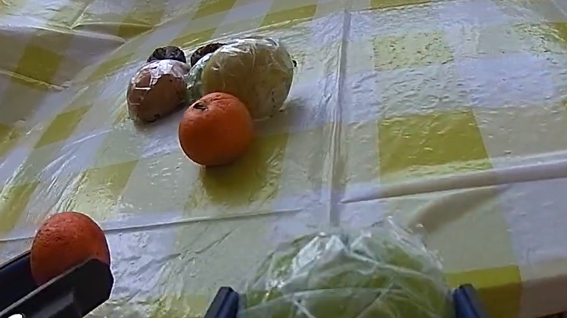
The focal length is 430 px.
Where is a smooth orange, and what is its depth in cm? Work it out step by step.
Position in the image: (217, 126)
Endpoints: (183, 151), (247, 109)
Span in the image = √((247 − 183)² + (151 − 109)²) = 77 px
Real span ≈ 4.4 cm
Distance = focal length × real span ÷ span in the image = 430 × 4.4 ÷ 77 = 24.6 cm
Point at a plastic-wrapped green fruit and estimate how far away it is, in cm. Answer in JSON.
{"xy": [343, 316], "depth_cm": 8.9}
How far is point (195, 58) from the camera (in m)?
0.326
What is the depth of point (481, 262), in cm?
16.9
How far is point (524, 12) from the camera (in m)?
0.323
